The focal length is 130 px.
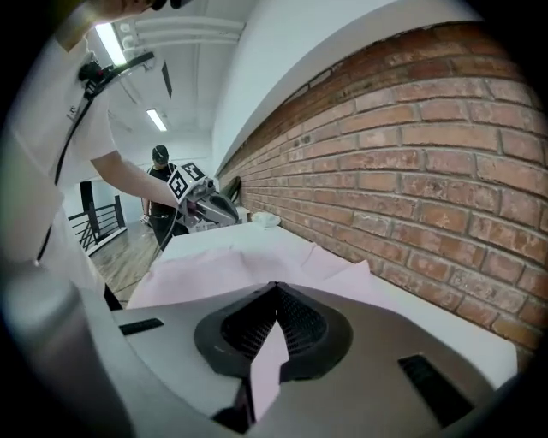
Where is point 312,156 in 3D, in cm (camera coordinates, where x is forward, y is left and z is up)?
(47.2, -13.6, 25.8)

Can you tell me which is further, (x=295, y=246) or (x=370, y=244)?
(x=295, y=246)

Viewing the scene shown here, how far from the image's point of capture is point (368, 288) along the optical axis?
0.247 meters

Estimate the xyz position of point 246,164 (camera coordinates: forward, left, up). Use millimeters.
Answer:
(1209, 316, 573)

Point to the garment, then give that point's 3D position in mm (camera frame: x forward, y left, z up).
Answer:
(223,264), at (370, 166, -132)

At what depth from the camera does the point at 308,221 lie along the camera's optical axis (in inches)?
21.75

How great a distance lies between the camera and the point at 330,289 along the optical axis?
26.7cm

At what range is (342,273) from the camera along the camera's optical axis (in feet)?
1.020

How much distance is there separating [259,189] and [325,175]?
652 mm

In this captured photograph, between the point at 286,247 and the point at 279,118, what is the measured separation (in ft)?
2.239

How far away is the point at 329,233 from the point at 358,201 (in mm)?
165

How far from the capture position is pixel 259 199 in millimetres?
1018

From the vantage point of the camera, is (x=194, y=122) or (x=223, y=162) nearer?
(x=223, y=162)

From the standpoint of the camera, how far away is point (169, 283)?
0.903 feet

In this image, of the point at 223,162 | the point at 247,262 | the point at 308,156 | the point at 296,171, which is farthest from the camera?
the point at 223,162

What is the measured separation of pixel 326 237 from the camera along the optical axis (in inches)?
18.71

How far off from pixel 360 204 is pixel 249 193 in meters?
1.046

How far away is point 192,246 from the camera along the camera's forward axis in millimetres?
518
